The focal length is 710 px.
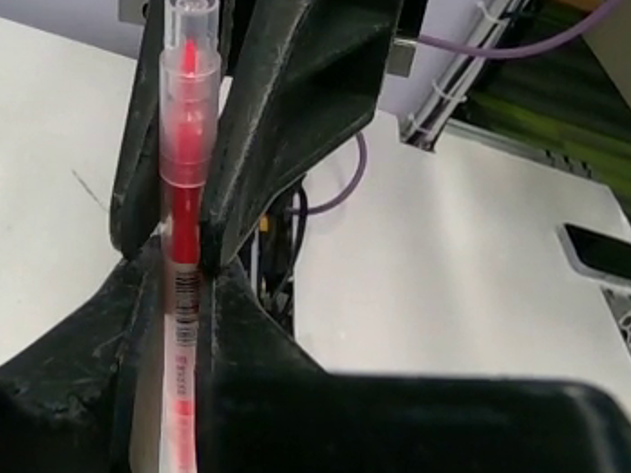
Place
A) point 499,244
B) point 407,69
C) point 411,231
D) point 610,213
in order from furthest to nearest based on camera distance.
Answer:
point 610,213 > point 499,244 > point 411,231 > point 407,69

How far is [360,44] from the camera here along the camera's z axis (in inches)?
6.02

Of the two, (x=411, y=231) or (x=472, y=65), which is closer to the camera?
(x=411, y=231)

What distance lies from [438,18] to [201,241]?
760 mm

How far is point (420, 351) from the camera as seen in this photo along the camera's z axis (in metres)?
0.68

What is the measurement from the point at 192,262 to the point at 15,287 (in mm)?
453

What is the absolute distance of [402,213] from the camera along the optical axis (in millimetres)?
807

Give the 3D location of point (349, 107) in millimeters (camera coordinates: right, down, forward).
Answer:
(8, -31, 169)

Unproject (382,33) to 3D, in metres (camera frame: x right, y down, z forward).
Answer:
(0.014, -0.045, 0.156)

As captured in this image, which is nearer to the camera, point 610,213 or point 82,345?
point 82,345

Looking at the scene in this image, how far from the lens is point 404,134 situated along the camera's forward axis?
91.7 centimetres

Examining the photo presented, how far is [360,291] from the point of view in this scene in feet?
2.28

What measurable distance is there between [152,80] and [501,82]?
11.393 feet

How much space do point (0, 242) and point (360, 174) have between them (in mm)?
395

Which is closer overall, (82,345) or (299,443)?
(299,443)

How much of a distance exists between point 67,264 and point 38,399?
53.0 centimetres

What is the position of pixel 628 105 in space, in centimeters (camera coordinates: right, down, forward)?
(158.4, -67.8, 382.6)

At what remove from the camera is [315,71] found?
14.0cm

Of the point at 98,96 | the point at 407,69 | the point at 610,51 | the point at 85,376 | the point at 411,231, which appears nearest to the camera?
the point at 85,376

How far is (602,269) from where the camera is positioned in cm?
87.9

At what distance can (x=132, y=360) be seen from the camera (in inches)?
3.53

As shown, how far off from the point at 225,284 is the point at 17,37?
2.391 ft

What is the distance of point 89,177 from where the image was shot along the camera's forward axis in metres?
0.64
